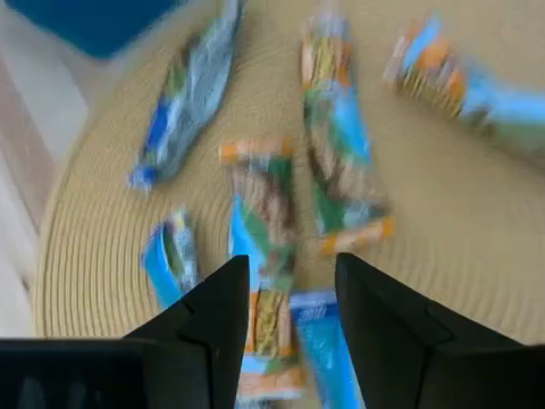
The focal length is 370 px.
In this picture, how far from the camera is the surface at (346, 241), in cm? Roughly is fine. Roughly 19 cm from the viewpoint.
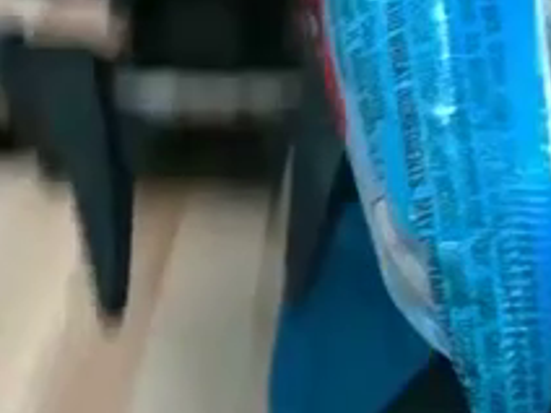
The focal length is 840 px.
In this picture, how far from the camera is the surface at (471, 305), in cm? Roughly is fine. Roughly 9 cm from the viewpoint.
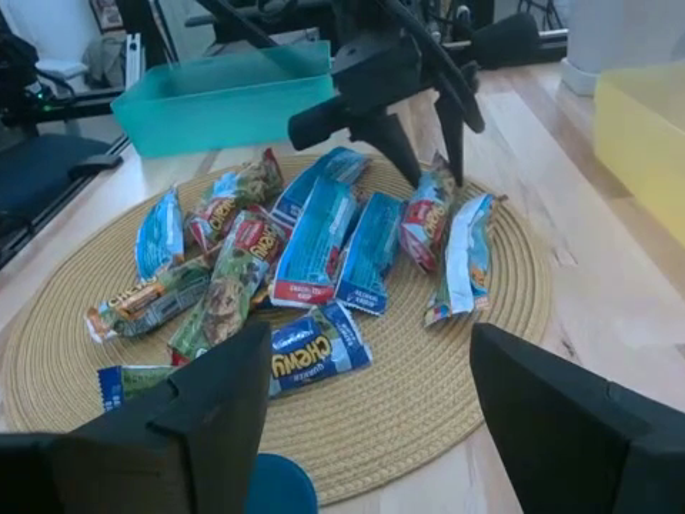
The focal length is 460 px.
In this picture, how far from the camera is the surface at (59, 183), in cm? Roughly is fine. Roughly 54 cm from the viewpoint.
